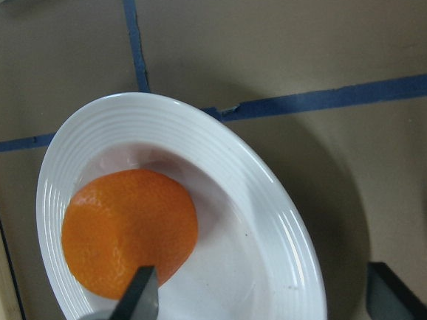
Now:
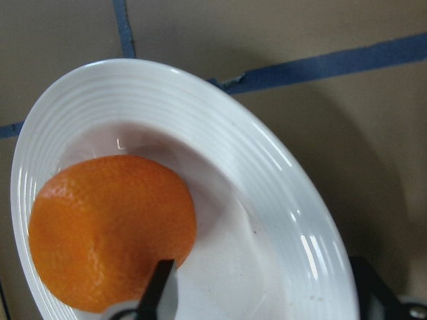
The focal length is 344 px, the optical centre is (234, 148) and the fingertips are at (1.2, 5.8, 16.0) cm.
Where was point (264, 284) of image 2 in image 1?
[253, 278]
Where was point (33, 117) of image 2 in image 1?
[60, 137]
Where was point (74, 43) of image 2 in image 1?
[94, 71]
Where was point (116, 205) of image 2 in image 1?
[135, 211]
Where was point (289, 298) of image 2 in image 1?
[273, 288]
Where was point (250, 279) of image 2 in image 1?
[241, 274]
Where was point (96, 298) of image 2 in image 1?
[118, 286]
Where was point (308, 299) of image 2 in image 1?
[287, 288]
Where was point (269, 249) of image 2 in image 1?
[257, 249]
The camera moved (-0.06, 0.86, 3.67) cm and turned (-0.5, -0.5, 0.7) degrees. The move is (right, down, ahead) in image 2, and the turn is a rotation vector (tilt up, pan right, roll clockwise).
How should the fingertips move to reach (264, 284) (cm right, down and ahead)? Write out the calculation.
In image 1: (253, 278)
Lens distortion: small
Corrected for the turn = (253, 278) rotated by (0.5, 0.5, -0.7) degrees = (258, 274)
Disparity in y = 274 - 284 = -10 px
Pixels from centre = 274 - 148 = 126 px
Depth = (focal length × move down - pixels from centre × move ahead) / disparity = (344 × 0.86 - 126 × 3.67) / (-10) = (295.84 - 462.42) / (-10) = -166.58 / (-10) = 16.7 cm
Right of the camera = (x - centre x) × depth / focal length = (264 - 234) × 16.7 / 344 = 1.5 cm
Down from the camera = (y - centre y) × depth / focal length = (284 - 148) × 16.7 / 344 = 6.6 cm
Offset = (right, down, depth) - fingertips = (1.5, 6.6, 16.7) - (1.2, 5.8, 16.0) = (0.3, 0.8, 0.7) cm
Between the fingers? yes
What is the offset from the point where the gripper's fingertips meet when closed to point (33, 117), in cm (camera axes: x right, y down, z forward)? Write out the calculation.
In image 1: (60, 137)
Lens distortion: small
Corrected for the turn = (60, 137) rotated by (0.5, 0.5, -0.7) degrees = (64, 136)
Disparity in x = 64 - 33 = 31 px
Pixels from centre = 64 - 234 = -170 px
Depth = (focal length × move right - pixels from centre × move ahead) / disparity = (344 × (-0.06) - (-170) × 3.67) / 31 = (-20.64 - (-623.9)) / 31 = 603.26 / 31 = 19.5 cm
Right of the camera = (x - centre x) × depth / focal length = (33 - 234) × 19.5 / 344 = -11.4 cm
Down from the camera = (y - centre y) × depth / focal length = (117 - 148) × 19.5 / 344 = -1.8 cm
Offset = (right, down, depth) - fingertips = (-11.4, -1.8, 19.5) - (1.2, 5.8, 16.0) = (-12.6, -7.6, 3.5) cm
Between the fingers? no
